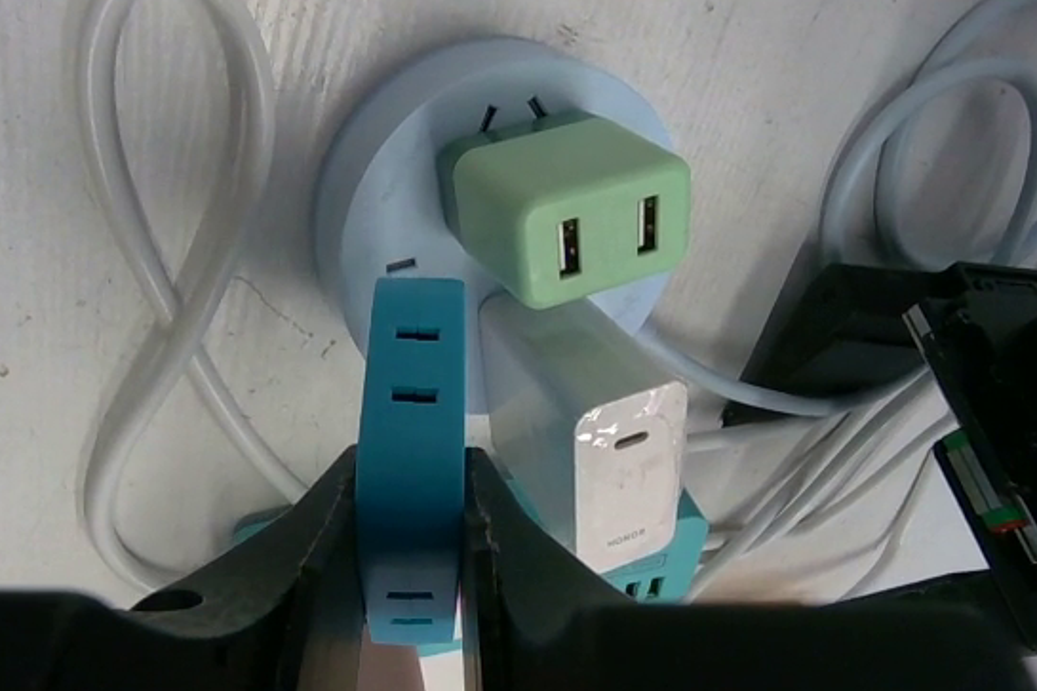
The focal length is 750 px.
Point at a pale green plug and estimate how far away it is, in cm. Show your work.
Pixel: (564, 204)
Edges: (456, 234), (689, 176)
Size in pixels = sqrt((689 - 456)^2 + (234 - 176)^2) = 240 px
Real size ≈ 5.1 cm
Distance = focal length * real size / size in pixels = 750 * 5.1 / 240 = 15.9 cm
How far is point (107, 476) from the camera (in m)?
0.220
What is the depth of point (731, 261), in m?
0.265
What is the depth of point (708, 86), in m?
0.226
